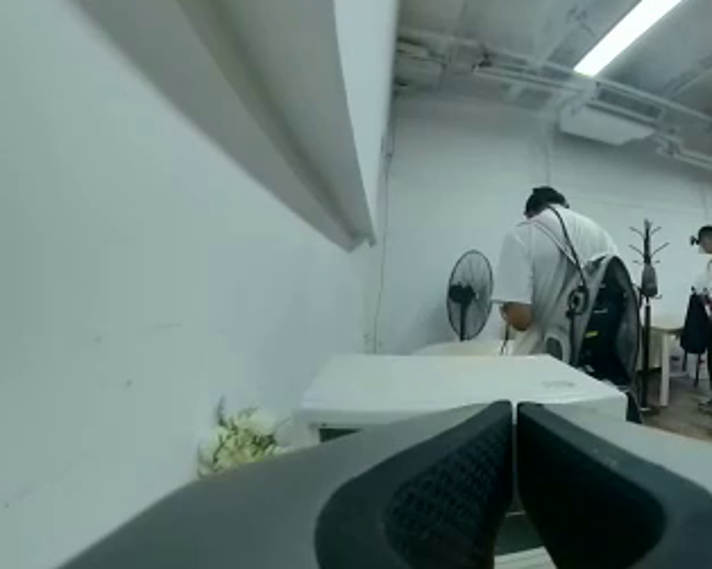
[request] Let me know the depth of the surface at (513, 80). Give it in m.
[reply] 2.55 m.
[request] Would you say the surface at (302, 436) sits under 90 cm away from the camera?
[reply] Yes.
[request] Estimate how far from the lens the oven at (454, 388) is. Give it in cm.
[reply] 45 cm.
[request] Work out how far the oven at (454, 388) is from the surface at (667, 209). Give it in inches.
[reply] 166 in.
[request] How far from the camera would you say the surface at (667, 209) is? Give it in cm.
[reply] 275 cm.
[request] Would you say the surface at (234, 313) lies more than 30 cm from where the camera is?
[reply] Yes.
